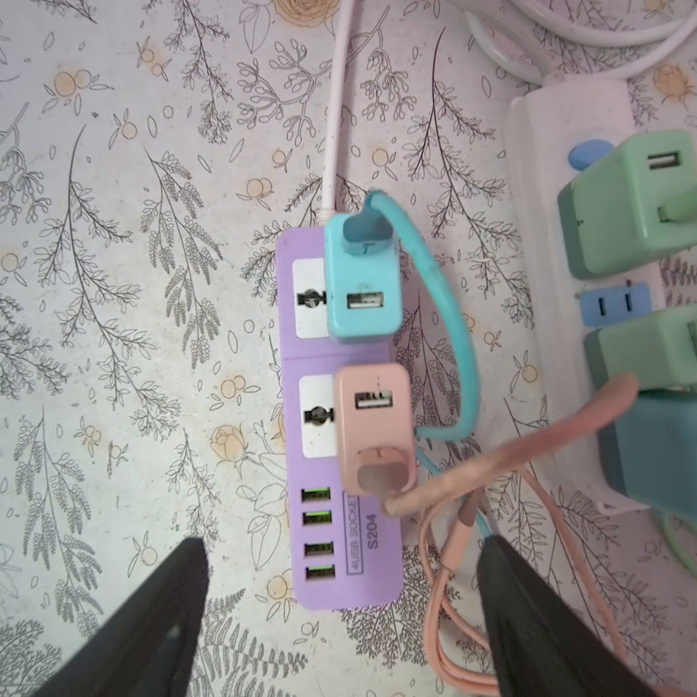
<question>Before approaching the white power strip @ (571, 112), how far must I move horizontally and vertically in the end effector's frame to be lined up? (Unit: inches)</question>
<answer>right: 4.2 inches / up: 3.8 inches</answer>
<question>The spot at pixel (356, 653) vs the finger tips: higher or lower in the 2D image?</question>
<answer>lower</answer>
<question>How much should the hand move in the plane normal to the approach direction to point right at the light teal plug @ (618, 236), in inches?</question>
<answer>right: 4.1 inches / up: 2.2 inches</answer>
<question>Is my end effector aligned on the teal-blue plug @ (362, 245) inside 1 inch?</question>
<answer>no</answer>
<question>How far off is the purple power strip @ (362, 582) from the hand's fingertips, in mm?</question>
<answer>90 millimeters</answer>
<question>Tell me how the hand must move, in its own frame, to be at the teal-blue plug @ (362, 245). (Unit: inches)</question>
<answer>right: 0.2 inches / up: 2.3 inches / forward: 2.5 inches</answer>
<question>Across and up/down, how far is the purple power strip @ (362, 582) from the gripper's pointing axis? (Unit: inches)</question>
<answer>right: 0.3 inches / down: 3.0 inches</answer>
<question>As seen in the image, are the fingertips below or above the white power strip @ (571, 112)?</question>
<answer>below</answer>
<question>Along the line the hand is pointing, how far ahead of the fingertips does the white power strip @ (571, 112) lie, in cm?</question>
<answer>15.0 centimeters</answer>
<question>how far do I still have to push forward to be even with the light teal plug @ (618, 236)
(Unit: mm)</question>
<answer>88 millimeters</answer>
